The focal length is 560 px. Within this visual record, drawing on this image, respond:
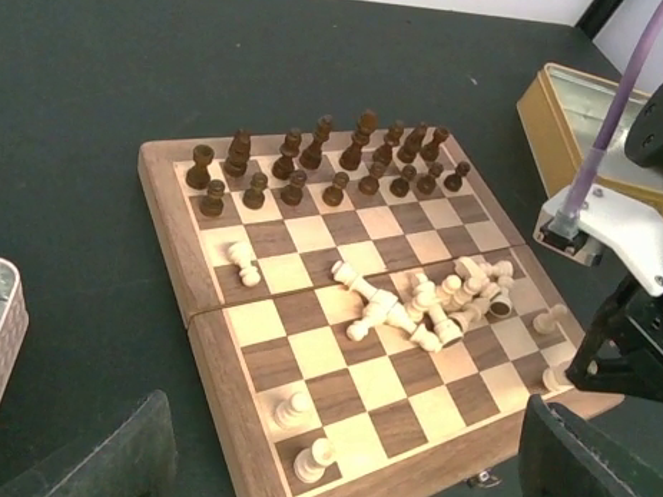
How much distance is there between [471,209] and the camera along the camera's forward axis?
47.9 cm

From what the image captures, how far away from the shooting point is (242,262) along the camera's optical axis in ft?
1.193

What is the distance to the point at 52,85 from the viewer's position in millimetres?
443

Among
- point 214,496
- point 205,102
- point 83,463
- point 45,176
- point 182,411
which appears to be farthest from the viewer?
point 205,102

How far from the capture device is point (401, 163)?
0.487 m

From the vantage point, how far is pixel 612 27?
880 millimetres

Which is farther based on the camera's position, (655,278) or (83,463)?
(655,278)

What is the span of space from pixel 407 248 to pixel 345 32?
321 mm

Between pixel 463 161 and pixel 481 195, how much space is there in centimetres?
4.2

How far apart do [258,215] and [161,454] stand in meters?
0.315

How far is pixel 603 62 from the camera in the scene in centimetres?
82.2

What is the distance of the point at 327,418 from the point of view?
0.329 meters

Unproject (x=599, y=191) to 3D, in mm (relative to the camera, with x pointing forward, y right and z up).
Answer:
(321, 156, 33)

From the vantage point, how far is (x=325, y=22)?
630 millimetres

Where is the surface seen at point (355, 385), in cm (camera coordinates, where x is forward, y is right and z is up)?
(34.7, 1.5, -8.5)

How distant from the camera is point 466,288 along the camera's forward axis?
40.3 centimetres

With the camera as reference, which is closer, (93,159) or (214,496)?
(214,496)

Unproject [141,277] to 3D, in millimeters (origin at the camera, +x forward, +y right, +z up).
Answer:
(371, -125, -19)

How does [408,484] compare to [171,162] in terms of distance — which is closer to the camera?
[408,484]

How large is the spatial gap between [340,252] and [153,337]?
138 millimetres

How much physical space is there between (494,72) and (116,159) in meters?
0.479

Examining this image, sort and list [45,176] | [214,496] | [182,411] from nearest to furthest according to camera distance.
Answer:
[214,496] < [182,411] < [45,176]

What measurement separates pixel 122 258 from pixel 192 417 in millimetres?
117
